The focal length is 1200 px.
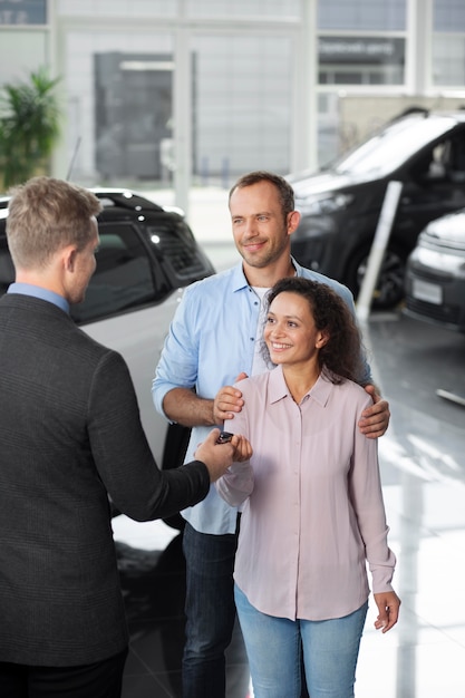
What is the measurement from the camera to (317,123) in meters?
18.0

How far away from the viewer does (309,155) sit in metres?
18.0

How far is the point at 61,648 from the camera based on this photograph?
2385 mm

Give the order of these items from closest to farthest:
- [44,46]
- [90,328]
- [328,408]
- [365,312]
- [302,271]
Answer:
[328,408] → [302,271] → [90,328] → [365,312] → [44,46]

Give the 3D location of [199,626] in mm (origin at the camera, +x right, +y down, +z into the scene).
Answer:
(-93, 769, 3322)

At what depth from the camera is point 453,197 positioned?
1180 centimetres

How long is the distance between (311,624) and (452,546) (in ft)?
9.04

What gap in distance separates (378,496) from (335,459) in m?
0.17

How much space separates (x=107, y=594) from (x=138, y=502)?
0.20 metres

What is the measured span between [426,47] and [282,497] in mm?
16408

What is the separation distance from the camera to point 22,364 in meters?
2.30

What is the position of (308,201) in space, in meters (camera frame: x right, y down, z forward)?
(0.74, -1.44, 11.70)

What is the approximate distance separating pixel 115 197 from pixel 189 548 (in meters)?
2.38

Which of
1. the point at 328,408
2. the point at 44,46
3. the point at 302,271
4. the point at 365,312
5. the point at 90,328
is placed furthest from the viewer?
the point at 44,46

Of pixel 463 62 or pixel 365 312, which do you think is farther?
pixel 463 62

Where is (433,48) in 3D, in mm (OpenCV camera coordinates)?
(3054, -4573, 18219)

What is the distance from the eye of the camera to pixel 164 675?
412 centimetres

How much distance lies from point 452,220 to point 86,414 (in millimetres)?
7523

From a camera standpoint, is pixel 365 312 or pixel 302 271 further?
pixel 365 312

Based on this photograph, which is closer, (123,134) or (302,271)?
(302,271)

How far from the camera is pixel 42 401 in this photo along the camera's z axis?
2283 millimetres

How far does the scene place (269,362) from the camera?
10.1 ft

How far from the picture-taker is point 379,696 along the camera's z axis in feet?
13.0
